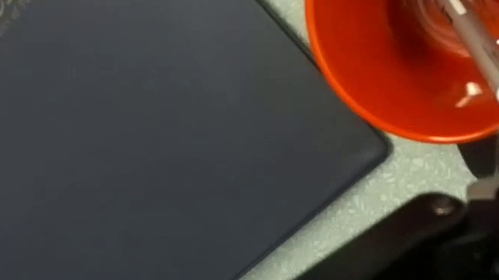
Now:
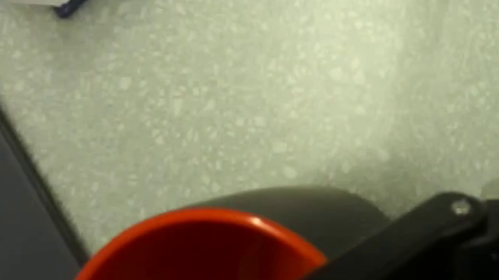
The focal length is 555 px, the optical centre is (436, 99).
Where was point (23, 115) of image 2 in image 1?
out of view
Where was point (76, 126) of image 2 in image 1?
out of view
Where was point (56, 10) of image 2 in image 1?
out of view
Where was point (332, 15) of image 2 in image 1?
out of view
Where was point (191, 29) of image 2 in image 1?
out of view
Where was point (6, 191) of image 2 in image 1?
out of view
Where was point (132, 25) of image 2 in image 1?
out of view
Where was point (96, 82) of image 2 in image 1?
out of view
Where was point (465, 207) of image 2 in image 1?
on the gripper
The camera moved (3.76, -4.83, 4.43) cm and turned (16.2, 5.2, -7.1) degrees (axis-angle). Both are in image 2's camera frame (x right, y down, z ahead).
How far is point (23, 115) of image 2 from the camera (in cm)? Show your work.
In image 1: out of view, so can't triangulate
Depth ≈ 24.3 cm
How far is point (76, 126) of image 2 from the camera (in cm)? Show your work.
In image 1: out of view, so can't triangulate
Depth ≈ 23.9 cm
